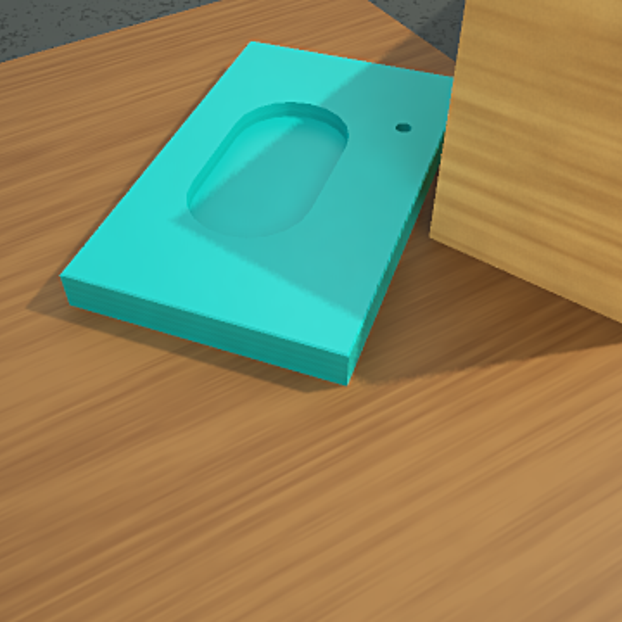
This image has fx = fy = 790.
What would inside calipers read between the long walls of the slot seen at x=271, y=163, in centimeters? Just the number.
3.8
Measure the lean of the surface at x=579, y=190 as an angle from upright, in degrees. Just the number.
0
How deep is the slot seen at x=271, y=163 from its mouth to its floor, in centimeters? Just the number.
0.6
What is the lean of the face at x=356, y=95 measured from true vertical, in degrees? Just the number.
90
